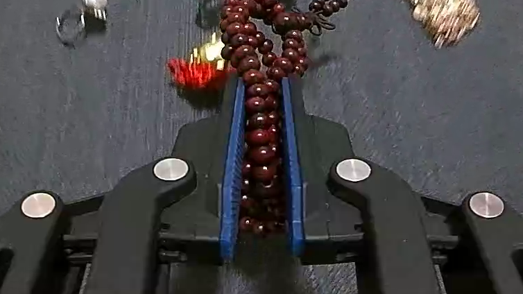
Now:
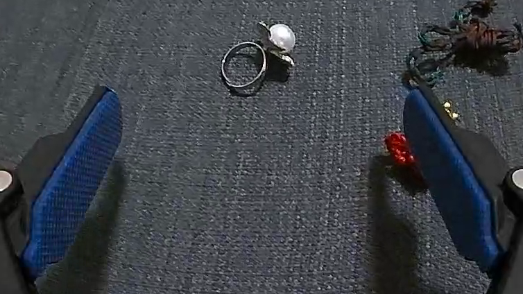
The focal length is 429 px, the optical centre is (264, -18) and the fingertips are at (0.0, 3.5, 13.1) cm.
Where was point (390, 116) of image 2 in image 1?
[184, 48]
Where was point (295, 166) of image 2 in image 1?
[108, 94]
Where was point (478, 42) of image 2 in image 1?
out of view
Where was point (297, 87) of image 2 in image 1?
[111, 35]
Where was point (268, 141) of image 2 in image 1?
[88, 78]
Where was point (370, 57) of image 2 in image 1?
[172, 6]
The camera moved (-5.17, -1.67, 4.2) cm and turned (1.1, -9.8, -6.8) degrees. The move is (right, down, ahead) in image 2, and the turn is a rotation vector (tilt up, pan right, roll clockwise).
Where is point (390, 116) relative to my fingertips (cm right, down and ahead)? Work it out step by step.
In image 1: (184, 48)
Lens distortion: too large to triangulate
Estimated depth ≈ 14.1 cm
Right of the camera ≈ 4.4 cm
Down from the camera ≈ 4.7 cm
Offset = (right, down, depth) − fingertips = (4.4, 4.7, 14.1) − (0.0, 3.5, 13.1) = (4.4, 1.2, 1.0) cm
Would the fingertips close on that exact spot? maybe
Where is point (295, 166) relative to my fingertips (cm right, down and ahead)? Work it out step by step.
In image 1: (108, 94)
Lens distortion: too large to triangulate
Estimated depth ≈ 13.0 cm
Right of the camera ≈ 1.0 cm
Down from the camera ≈ 6.0 cm
Offset = (right, down, depth) − fingertips = (1.0, 6.0, 13.0) − (0.0, 3.5, 13.1) = (1.0, 2.5, -0.1) cm
Would the fingertips close on that exact spot? no
